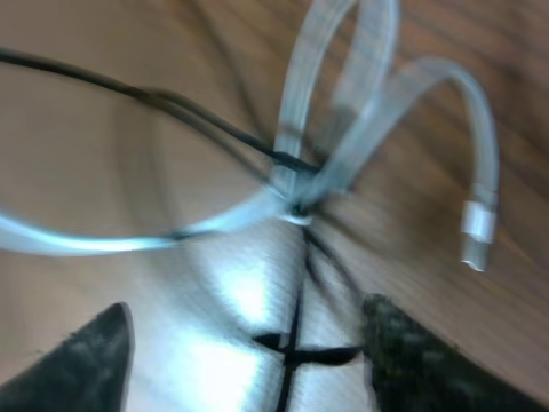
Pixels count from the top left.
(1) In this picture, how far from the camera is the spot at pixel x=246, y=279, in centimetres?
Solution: I'd estimate 20.0 cm.
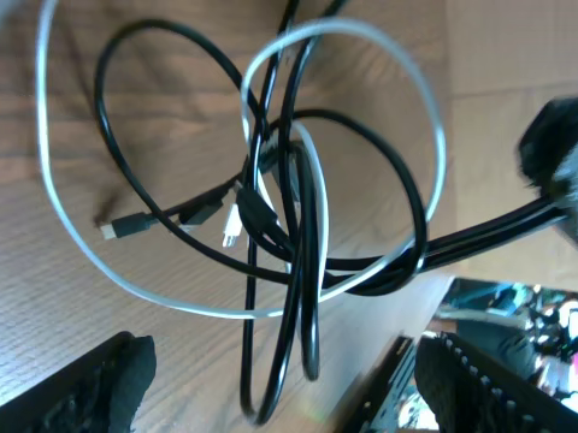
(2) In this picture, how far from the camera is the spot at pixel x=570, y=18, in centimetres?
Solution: I'd estimate 63.6 cm.
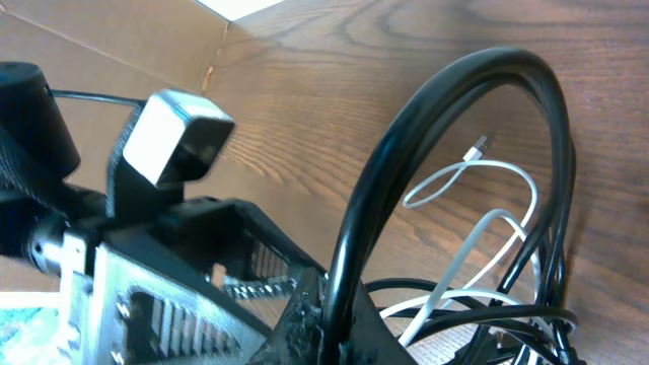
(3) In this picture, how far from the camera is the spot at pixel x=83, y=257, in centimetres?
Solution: I'd estimate 13.6 cm.
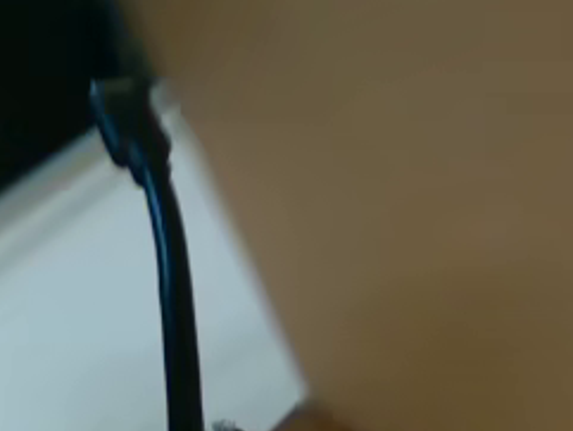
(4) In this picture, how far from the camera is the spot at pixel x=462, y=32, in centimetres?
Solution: I'd estimate 39.5 cm.
